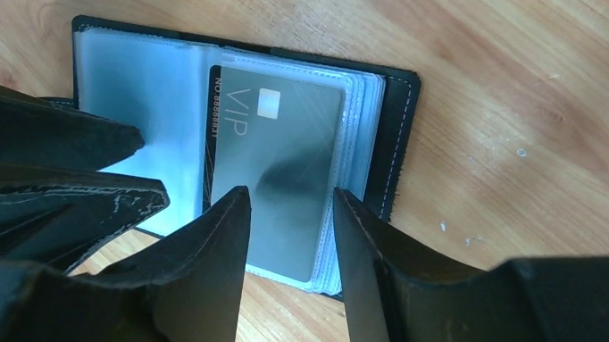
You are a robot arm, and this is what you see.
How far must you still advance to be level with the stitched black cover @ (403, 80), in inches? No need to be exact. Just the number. 1
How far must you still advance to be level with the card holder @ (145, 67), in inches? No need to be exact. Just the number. 2
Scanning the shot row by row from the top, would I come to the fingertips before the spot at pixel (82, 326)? yes
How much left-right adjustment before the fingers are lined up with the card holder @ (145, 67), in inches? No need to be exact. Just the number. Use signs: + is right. -2
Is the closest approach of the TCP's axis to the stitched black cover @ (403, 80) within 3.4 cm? no
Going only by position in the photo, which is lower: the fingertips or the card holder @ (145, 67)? the fingertips
